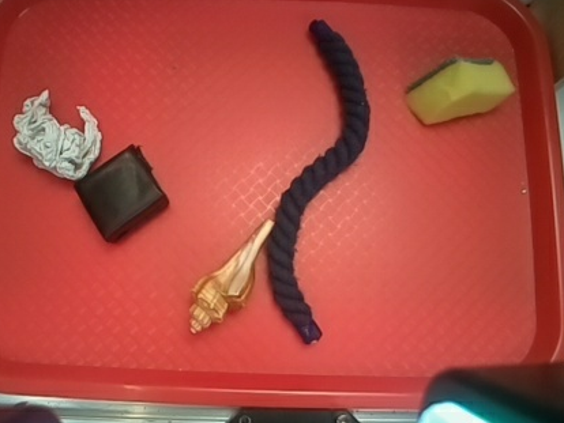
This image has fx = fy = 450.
[request] how wide the green sponge seen at [461, 89] is?
(A) 2.4 inches
(B) 1.6 inches
[reply] B
[request] Next: overall length of the green sponge seen at [461, 89].
(A) 5.7 inches
(B) 2.8 inches
(C) 24.7 inches
(D) 11.9 inches
[reply] B
